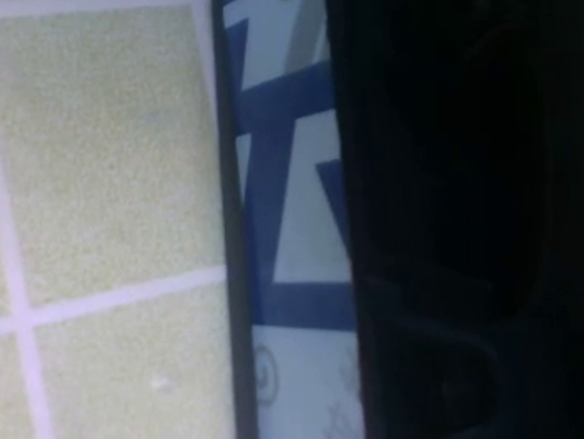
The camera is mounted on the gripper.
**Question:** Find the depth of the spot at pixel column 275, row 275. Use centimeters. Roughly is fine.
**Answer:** The depth is 16 cm.

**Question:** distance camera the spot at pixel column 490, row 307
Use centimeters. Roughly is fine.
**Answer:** The spot at pixel column 490, row 307 sits about 15 cm away.

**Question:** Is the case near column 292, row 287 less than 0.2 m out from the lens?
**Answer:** Yep

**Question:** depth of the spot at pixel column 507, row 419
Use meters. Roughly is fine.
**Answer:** Depth: 0.14 m.

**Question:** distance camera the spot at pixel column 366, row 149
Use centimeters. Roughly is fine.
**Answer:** About 14 cm.

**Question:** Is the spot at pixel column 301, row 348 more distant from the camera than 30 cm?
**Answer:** Nope

